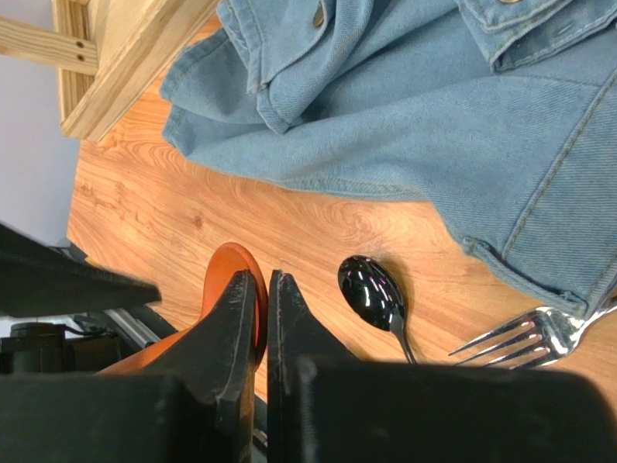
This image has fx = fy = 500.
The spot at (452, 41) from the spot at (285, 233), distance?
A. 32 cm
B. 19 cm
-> B.
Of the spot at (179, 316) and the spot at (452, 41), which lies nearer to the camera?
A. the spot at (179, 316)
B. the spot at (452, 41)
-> B.
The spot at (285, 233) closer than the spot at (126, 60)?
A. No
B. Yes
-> B.
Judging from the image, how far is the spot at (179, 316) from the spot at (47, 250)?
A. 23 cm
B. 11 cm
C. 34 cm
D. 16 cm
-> C.
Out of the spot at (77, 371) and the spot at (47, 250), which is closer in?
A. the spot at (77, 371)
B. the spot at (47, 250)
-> B.
